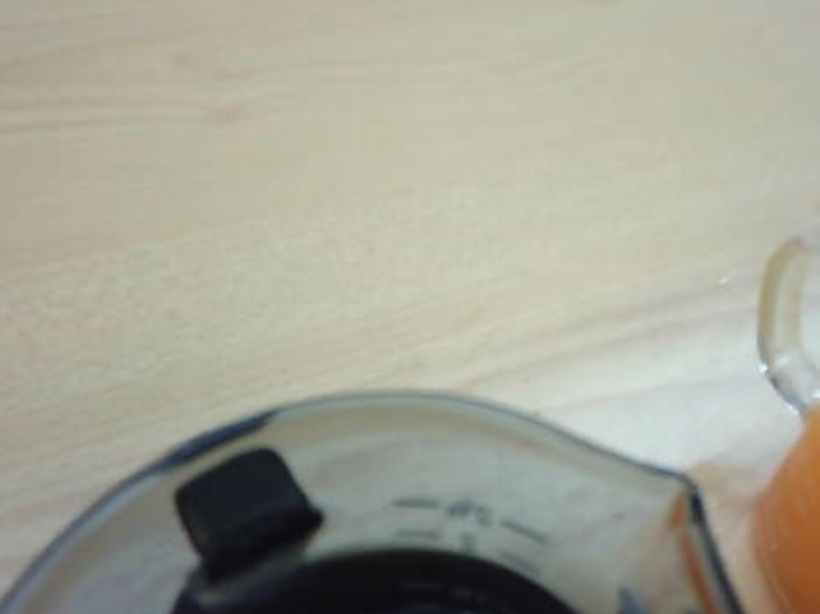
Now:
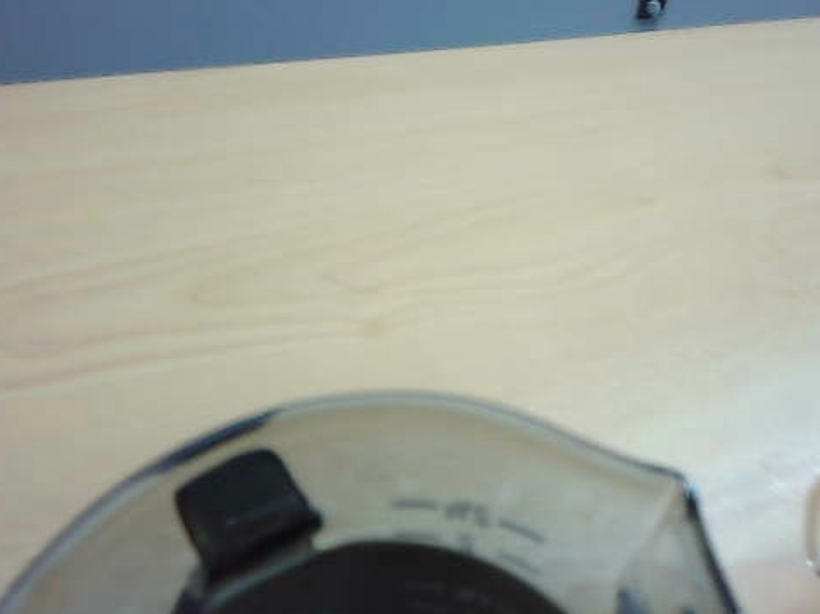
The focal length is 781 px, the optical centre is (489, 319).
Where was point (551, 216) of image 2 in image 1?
[482, 13]
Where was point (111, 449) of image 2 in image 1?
out of view
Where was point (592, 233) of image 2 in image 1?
[531, 31]
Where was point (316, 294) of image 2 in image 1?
[163, 78]
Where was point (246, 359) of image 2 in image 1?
[52, 143]
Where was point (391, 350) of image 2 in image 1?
[249, 141]
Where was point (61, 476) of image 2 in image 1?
out of view
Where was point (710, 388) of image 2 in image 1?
[658, 193]
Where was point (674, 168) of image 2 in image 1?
out of view
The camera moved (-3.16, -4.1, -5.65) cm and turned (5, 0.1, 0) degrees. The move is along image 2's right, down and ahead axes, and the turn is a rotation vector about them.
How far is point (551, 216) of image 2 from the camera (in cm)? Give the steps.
Match in image 1: (482, 13)
Lens distortion: small
Corrected for the turn = (482, 13) rotated by (-5, -0.1, 0) degrees = (481, 89)
Parallax in y = 89 - 216 = -127 px
Pixels from centre = 89 - 319 = -230 px
Depth = (focal length · move down - pixels from centre · move ahead) / parallax = (781 · (-4.1) - (-230) · (-5.65)) / (-127) = (-3202.1 - 1299.5) / (-127) = -4501.6 / (-127) = 35.4 cm
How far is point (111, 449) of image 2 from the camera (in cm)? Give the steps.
Match in image 1: out of view, so can't triangulate
Depth ≈ 22.8 cm
